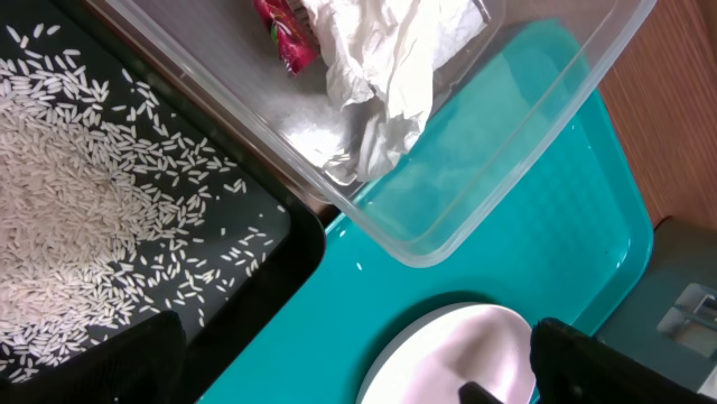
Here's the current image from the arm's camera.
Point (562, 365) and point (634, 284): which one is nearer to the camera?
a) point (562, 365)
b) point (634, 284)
a
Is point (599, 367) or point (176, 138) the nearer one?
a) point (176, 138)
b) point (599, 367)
b
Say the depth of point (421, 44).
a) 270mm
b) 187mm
b
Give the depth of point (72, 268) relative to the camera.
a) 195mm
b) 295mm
a
